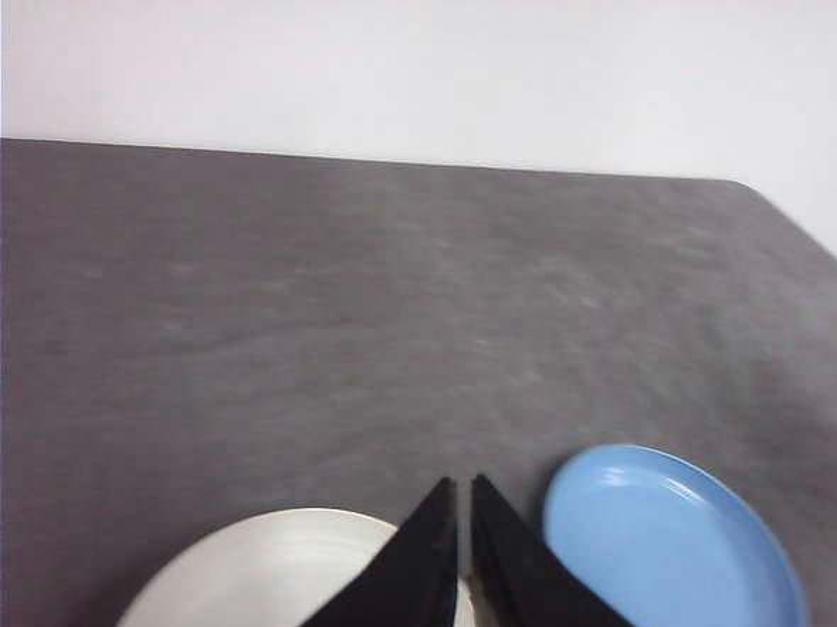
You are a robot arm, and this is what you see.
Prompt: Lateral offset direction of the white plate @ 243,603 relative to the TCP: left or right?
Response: left

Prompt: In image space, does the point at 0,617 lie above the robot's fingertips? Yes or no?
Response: No.

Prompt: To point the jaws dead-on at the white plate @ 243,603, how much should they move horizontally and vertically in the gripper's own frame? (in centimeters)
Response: It's 12.8 centimeters to the left and 20.1 centimeters down.

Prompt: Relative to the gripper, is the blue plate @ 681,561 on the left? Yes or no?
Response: no

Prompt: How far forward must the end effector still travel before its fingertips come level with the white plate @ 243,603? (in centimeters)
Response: The white plate @ 243,603 is 19.0 centimeters ahead.

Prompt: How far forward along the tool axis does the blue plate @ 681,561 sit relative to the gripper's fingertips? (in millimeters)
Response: Estimated 292 millimeters.

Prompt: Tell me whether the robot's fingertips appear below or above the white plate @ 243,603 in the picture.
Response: The robot's fingertips appear above the white plate @ 243,603 in the picture.

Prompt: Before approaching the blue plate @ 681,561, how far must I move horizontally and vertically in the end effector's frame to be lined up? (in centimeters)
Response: To line the gripper up with the blue plate @ 681,561 in its own frame, it should move 16.2 centimeters to the right and 25.4 centimeters down.

